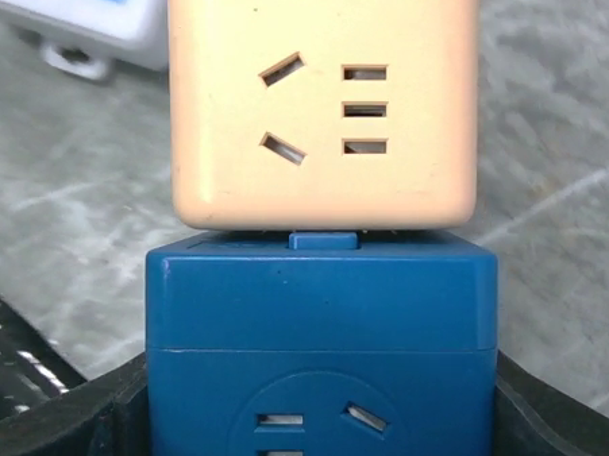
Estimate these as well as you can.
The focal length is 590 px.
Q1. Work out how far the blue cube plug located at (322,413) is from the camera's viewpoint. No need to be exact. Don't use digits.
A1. Ten centimetres

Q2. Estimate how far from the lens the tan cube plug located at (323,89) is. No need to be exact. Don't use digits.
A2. Ten centimetres

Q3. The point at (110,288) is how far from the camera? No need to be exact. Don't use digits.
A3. Twenty-five centimetres

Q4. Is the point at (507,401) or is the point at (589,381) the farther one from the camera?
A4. The point at (589,381)

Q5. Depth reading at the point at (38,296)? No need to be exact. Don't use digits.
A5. Twenty-five centimetres

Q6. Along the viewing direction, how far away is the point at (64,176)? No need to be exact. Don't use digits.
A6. Twenty-five centimetres

